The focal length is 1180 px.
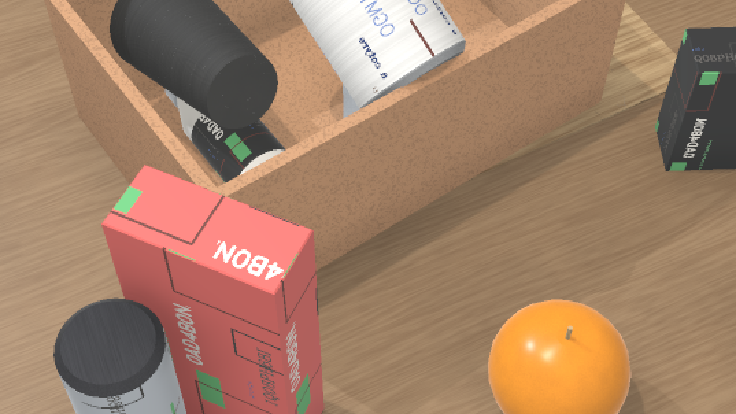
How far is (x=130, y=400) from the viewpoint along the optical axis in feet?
1.82

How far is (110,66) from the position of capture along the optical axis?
677mm

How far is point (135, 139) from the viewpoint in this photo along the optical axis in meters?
0.70

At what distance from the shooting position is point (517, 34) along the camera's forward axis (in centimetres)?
69.2

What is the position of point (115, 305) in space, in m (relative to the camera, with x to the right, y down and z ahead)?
(-0.122, 0.047, 0.569)

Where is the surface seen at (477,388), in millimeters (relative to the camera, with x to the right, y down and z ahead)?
(64, 106, 693)

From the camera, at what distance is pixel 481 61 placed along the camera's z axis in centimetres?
68.7

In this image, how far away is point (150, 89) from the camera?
822 mm

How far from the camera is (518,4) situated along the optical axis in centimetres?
83.2

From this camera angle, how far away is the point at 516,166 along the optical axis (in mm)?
789

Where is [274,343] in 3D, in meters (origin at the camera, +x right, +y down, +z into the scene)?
(-0.044, 0.064, 0.554)

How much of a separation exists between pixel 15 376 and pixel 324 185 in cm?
21.6

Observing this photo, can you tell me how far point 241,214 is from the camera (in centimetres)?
54.1
